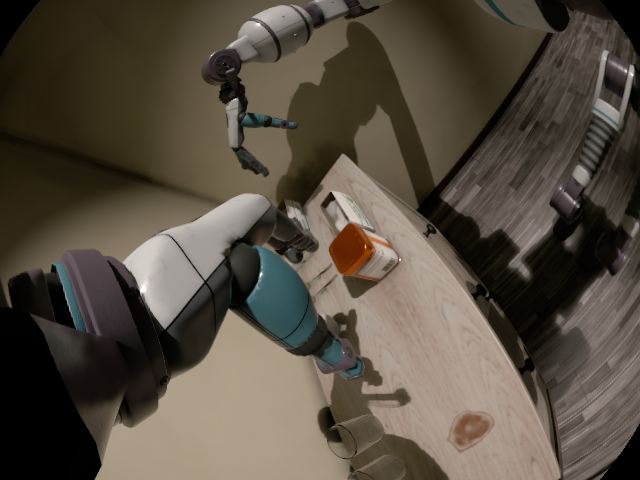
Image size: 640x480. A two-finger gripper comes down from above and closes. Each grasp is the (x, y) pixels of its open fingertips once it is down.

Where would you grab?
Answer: [[354, 415], [368, 454]]

